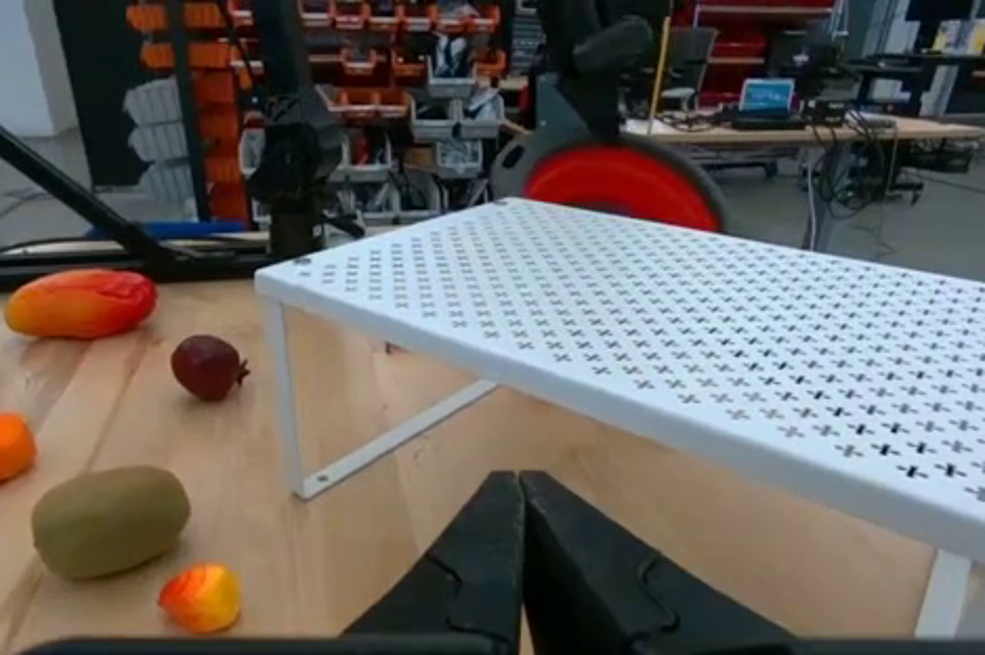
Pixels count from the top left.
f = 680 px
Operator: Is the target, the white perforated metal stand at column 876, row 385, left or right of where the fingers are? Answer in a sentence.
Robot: Pretty sure it's right.
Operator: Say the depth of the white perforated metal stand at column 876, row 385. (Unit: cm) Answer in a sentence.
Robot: It's roughly 22.5 cm from the lens.
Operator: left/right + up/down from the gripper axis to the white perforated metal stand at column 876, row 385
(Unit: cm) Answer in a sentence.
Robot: Move the gripper 13.2 cm right and 2.4 cm down.
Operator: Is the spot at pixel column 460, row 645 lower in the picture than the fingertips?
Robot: Yes.
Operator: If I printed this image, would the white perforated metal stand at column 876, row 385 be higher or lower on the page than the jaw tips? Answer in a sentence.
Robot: The white perforated metal stand at column 876, row 385 is higher in the image.
